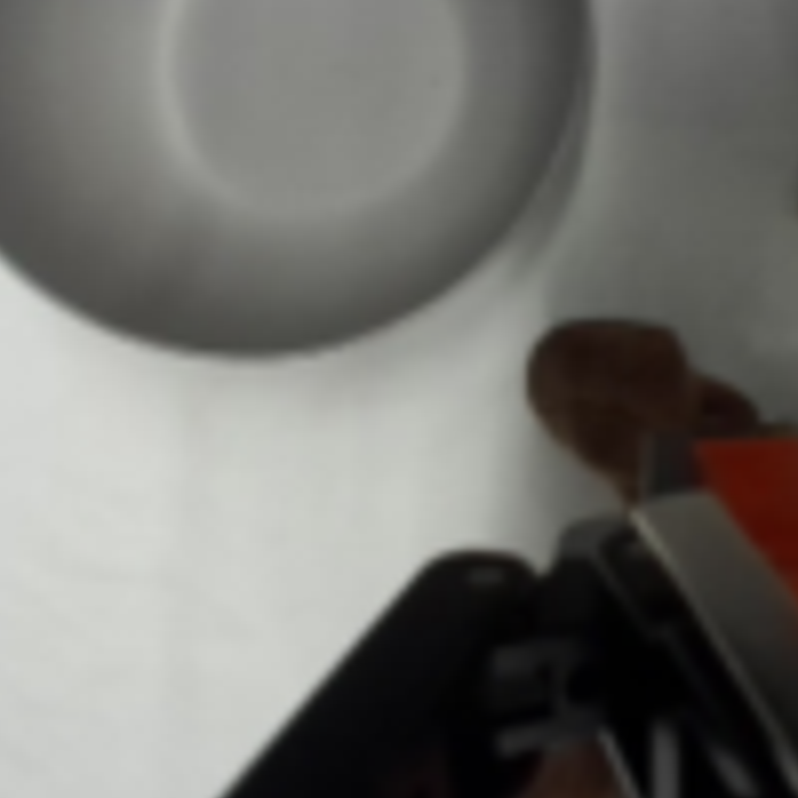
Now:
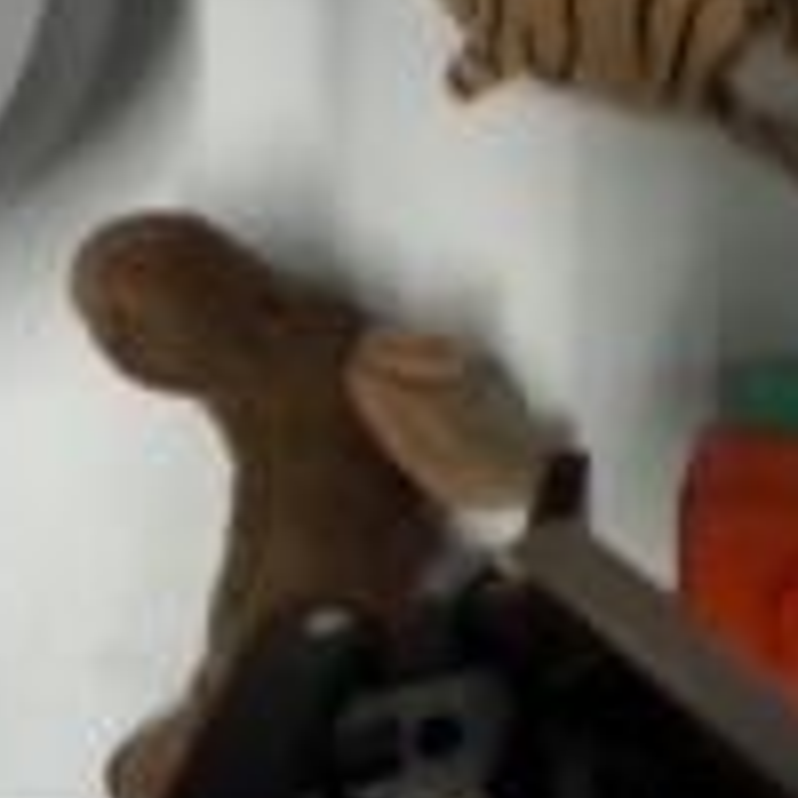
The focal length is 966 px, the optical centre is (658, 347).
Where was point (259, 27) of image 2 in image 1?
[636, 144]
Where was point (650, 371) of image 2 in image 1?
out of view
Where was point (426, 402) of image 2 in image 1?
out of view
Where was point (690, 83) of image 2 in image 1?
out of view
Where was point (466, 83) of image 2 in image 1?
out of view
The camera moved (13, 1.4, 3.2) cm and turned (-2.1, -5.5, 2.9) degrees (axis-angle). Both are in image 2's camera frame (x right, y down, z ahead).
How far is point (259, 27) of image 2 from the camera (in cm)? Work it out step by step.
Match in image 1: (636, 144)
Lens distortion: small
Corrected for the turn = (636, 144) rotated by (2.1, 5.5, -2.9) degrees = (718, 105)
Shift in x = 718 - 259 = 459 px
Pixels from centre = 718 - 658 = 60 px
Depth = (focal length * move right - pixels from centre * move ahead) / shift = (966 * 13 - 60 * 3.2) / 459 = (12558 - 192) / 459 = 12366 / 459 = 26.9 cm
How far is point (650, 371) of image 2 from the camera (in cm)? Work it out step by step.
Match in image 1: out of view, so can't triangulate
Estimated depth ~ 27.2 cm
